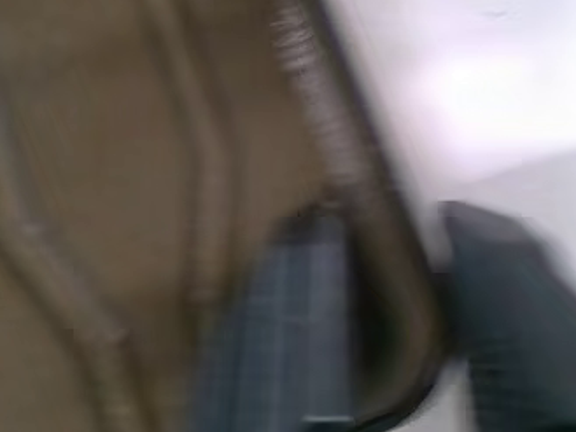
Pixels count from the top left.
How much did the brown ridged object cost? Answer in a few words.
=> Can't tell from the photo.
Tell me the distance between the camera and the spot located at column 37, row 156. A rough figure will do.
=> 10 cm.
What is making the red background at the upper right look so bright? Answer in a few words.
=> It's white there, not red.
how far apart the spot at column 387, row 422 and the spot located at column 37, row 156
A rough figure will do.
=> 6 cm.
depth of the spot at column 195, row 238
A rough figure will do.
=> 10 cm.
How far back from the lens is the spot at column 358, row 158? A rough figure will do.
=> 10 cm.
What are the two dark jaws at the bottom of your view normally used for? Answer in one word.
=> Gripping
